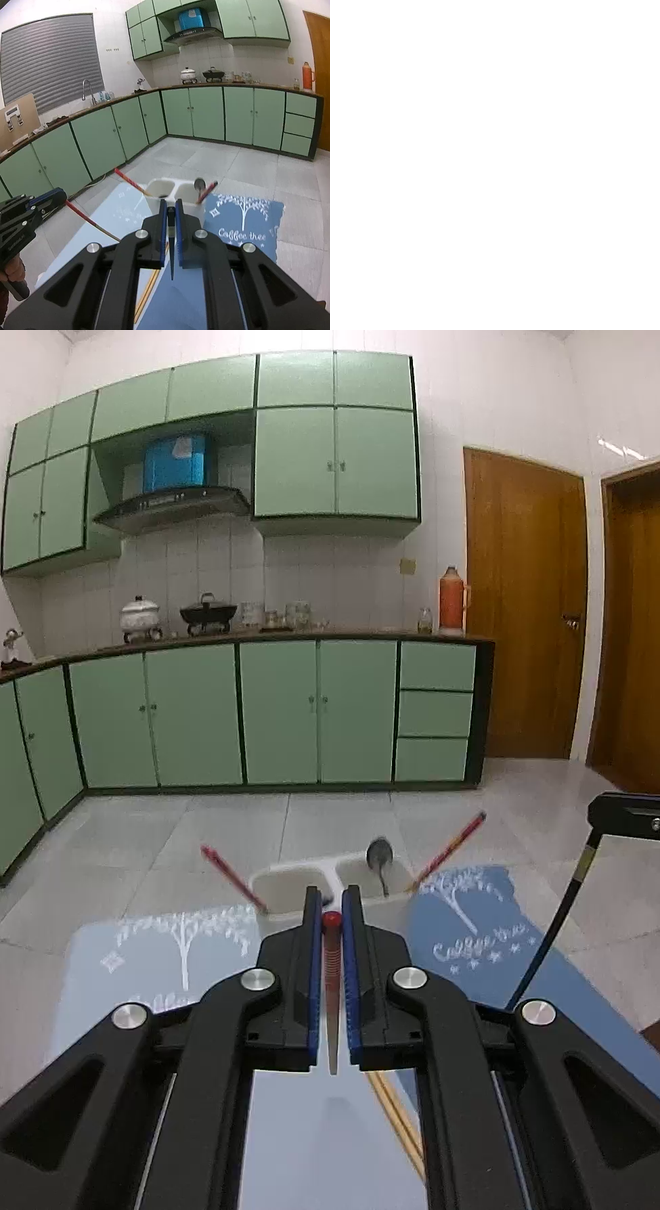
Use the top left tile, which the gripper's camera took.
(1) For the log: distance between the spoon at x=199, y=184 and point x=290, y=108?
Solution: They're about 1.60 m apart.
(2) dist the white two-compartment holder at x=159, y=182 to point x=69, y=245?
Solution: Straight line: 0.38 m.
(3) Is the spoon at x=199, y=184 more than 0.6 m from where the picture was taken?
Solution: no
(4) Range to the white two-compartment holder at x=159, y=182?
Solution: Depth: 0.42 m.
(5) Is point x=290, y=108 nearer to the camera than point x=119, y=146, or the other way round?
Solution: Should be point x=290, y=108.
(6) How far is point x=69, y=245 from me, looking through this camera?
Solution: It's about 0.39 m away.
(7) Work out how far point x=161, y=113 is from the camera's viewpoint.
Solution: That's 2.26 m.
(8) Can you tell how far point x=161, y=80 is from the camera?
Solution: It's 2.60 m away.
